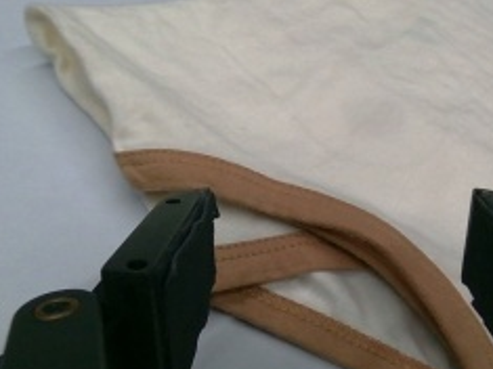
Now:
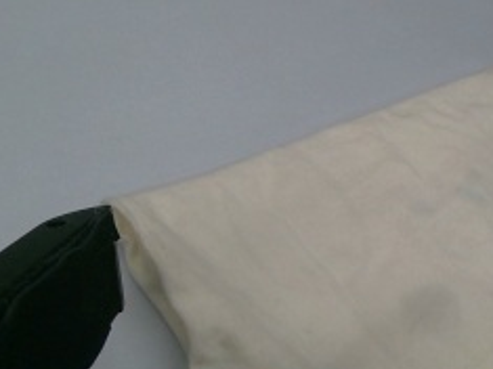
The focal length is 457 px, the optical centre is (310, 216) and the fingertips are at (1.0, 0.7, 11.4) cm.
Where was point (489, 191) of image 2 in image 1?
[440, 34]
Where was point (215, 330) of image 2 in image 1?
[137, 105]
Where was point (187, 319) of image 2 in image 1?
[107, 95]
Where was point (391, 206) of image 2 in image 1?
[334, 39]
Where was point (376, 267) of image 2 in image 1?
[317, 82]
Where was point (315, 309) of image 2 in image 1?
[251, 113]
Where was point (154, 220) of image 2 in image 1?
[80, 24]
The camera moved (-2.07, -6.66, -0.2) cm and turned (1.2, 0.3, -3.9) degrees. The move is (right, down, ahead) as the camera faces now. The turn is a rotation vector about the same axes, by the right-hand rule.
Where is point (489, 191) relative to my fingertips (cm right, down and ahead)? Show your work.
Match in image 1: (440, 34)
Lens distortion: small
With the camera's turn undone = (440, 34) rotated by (-1.2, -0.3, 3.9) degrees = (448, 54)
Parallax in y = 54 - 191 = -137 px
Pixels from centre = 54 - 216 = -162 px
Depth = (focal length * move down - pixels from centre * move ahead) / parallax = (457 * (-6.66) - (-162) * (-0.2)) / (-137) = (-3043.62 - 32.4) / (-137) = -3076.02 / (-137) = 22.5 cm
Right of the camera = (x - centre x) * depth / focal length = (489 - 310) * 22.5 / 457 = 8.8 cm
Down from the camera = (y - centre y) * depth / focal length = (191 - 216) * 22.5 / 457 = -1.2 cm
From the fingertips = (right, down, depth) - fingertips = (8.8, -1.2, 22.5) - (1.0, 0.7, 11.4) = (7.8, -1.9, 11.1) cm
Between the fingers? no
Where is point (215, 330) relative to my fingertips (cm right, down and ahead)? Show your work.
Match in image 1: (137, 105)
Lens distortion: small
With the camera's turn undone = (137, 105) rotated by (-1.2, -0.3, 3.9) degrees = (143, 103)
Parallax in y = 103 - 330 = -227 px
Pixels from centre = 103 - 216 = -113 px
Depth = (focal length * move down - pixels from centre * move ahead) / parallax = (457 * (-6.66) - (-113) * (-0.2)) / (-227) = (-3043.62 - 22.6) / (-227) = -3066.22 / (-227) = 13.5 cm
Right of the camera = (x - centre x) * depth / focal length = (215 - 310) * 13.5 / 457 = -2.8 cm
Down from the camera = (y - centre y) * depth / focal length = (330 - 216) * 13.5 / 457 = 3.4 cm
From the fingertips = (right, down, depth) - fingertips = (-2.8, 3.4, 13.5) - (1.0, 0.7, 11.4) = (-3.8, 2.7, 2.1) cm
Between the fingers? no
